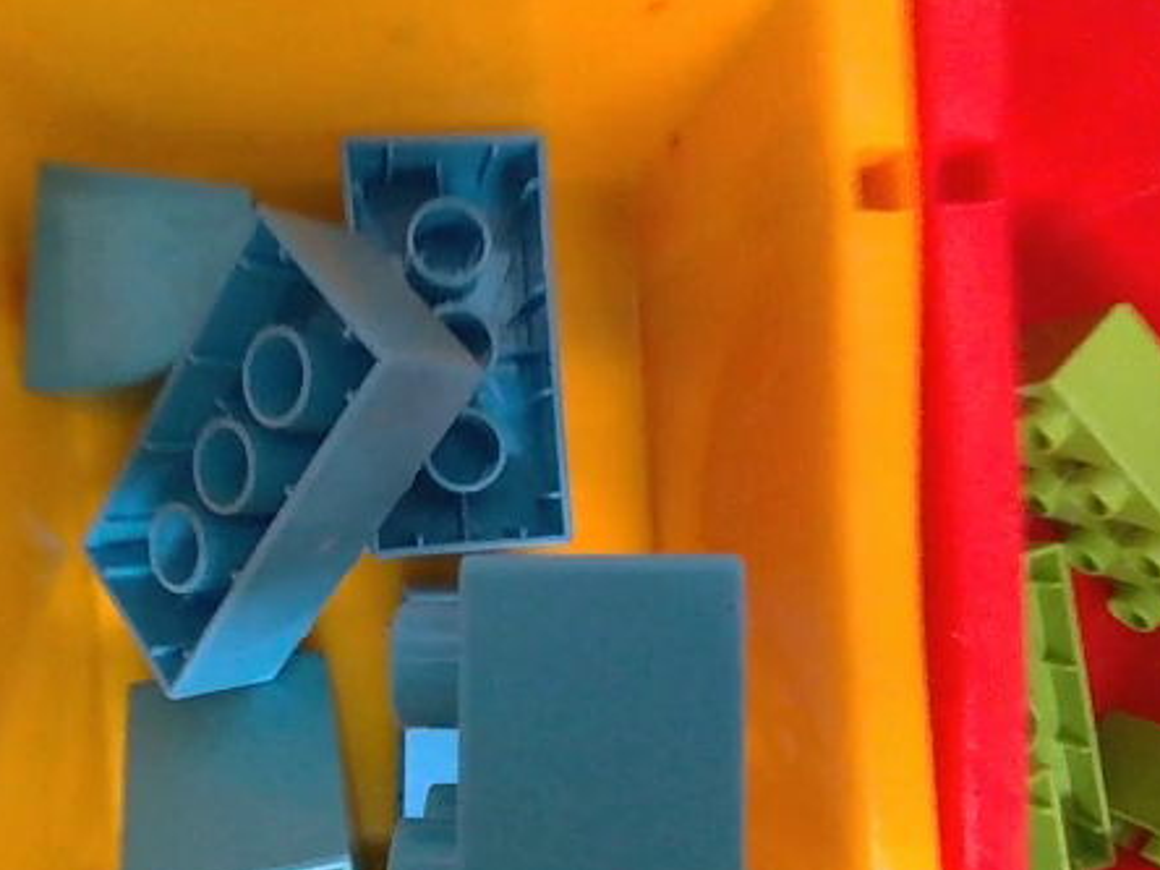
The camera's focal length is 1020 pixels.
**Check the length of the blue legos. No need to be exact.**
69 mm.

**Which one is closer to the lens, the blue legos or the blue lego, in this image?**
The blue lego.

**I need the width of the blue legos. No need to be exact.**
36 mm.

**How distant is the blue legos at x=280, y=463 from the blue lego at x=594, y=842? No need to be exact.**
88 mm.

